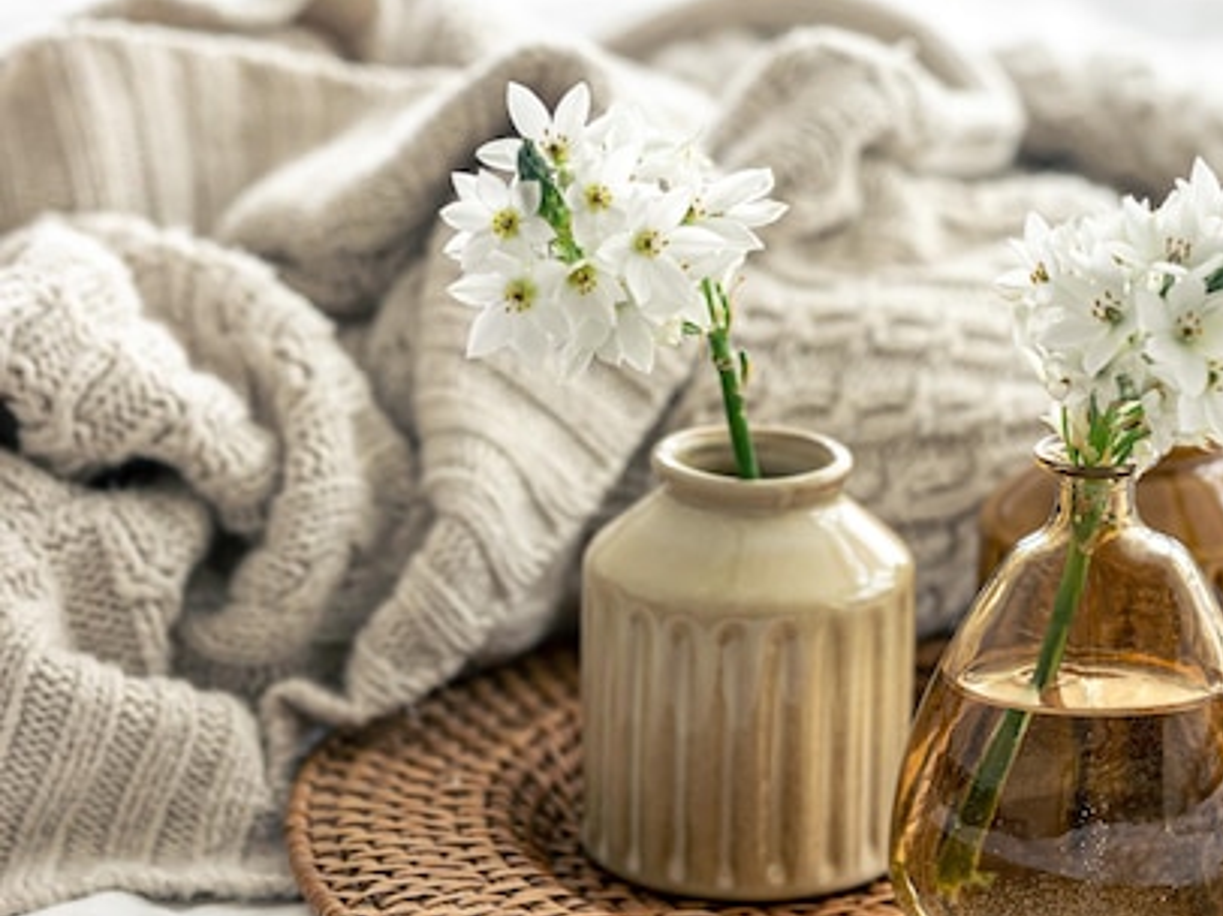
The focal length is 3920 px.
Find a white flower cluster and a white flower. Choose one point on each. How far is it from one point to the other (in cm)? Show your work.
White flower cluster: pixel (597, 236), depth ≈ 85.2 cm
White flower: pixel (1161, 320), depth ≈ 82.6 cm
Offset across the image ≈ 12.2 cm
Depth offset = 85.2 - 82.6 = 2.6 cm
Straight-line distance = √(offset across the image² + depth offset²) = √(12.2² + 2.6²) = 12.5 cm
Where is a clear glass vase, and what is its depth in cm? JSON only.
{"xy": [1085, 763], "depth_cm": 89.0}
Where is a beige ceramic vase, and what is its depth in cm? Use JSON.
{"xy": [745, 676], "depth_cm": 95.3}
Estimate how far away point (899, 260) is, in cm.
114.4
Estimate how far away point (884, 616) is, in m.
0.968
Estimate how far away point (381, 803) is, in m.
1.005
